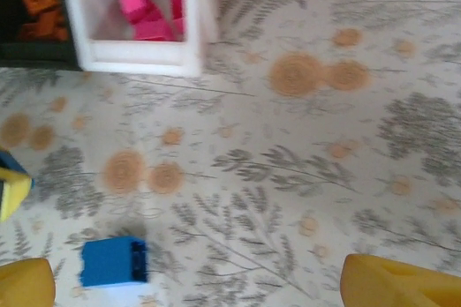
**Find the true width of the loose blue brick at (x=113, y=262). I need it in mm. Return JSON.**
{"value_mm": 32}

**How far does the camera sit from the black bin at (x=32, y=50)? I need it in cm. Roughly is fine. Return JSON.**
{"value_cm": 35}

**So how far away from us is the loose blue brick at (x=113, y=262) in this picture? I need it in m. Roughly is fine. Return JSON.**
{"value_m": 0.24}

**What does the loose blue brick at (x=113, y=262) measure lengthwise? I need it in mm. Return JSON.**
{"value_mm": 48}

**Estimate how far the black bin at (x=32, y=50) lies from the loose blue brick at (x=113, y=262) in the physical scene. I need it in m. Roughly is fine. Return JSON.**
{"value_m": 0.23}

